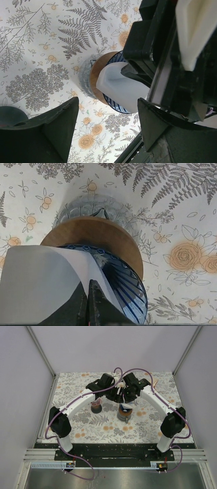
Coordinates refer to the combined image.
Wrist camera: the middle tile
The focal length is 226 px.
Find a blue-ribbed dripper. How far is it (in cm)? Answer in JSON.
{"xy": [125, 284], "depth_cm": 17.5}
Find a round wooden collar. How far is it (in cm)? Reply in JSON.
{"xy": [94, 238], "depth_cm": 19.2}
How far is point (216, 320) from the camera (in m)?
0.34
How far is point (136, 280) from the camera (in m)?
0.15
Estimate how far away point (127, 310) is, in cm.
17.7
